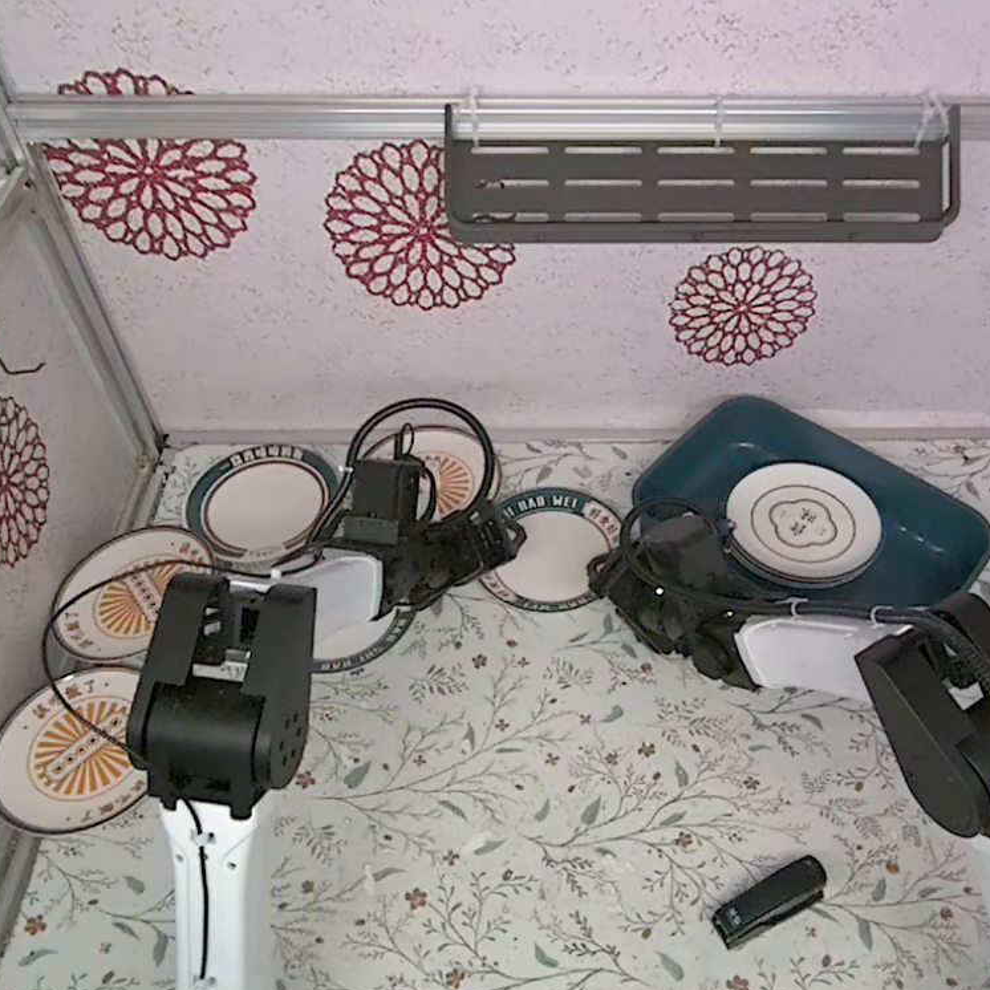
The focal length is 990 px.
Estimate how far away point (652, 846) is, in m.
0.91
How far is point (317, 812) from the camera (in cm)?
92.9
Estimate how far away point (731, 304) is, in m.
1.16
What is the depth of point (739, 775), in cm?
95.4
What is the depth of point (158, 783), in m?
0.60
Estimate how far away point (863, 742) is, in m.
0.98
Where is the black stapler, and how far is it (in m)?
(808, 875), 0.849 m
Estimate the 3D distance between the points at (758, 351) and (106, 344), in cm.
76.9
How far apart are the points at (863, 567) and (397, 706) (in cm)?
52.0
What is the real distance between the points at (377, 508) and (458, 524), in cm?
11.9
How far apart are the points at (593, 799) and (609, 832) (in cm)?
3.5
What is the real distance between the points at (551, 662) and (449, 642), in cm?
11.2
